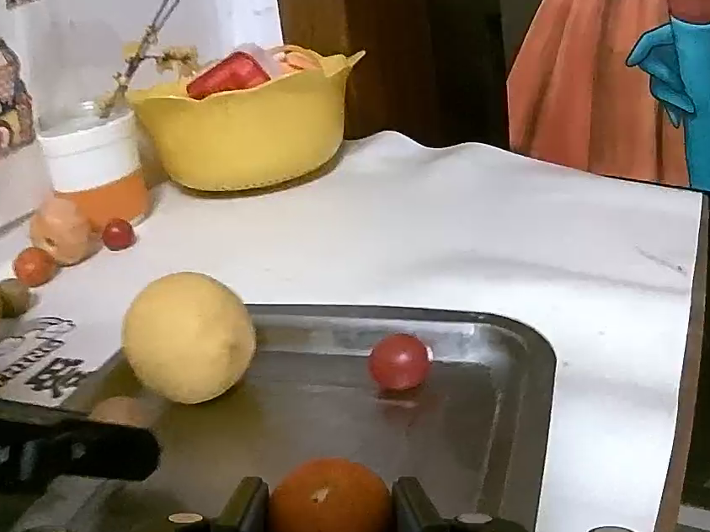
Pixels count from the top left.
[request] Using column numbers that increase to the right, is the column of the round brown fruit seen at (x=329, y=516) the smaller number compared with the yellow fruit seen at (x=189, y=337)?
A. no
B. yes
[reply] A
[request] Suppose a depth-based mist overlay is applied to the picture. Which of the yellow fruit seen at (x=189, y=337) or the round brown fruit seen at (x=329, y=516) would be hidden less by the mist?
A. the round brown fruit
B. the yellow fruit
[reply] A
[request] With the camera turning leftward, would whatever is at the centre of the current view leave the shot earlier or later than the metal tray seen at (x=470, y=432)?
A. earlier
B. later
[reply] B
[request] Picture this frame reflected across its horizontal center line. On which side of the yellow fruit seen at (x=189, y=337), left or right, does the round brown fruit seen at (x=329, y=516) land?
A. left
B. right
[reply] B
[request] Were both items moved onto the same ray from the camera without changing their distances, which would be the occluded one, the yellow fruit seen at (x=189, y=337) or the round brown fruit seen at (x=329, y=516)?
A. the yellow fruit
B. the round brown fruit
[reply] A
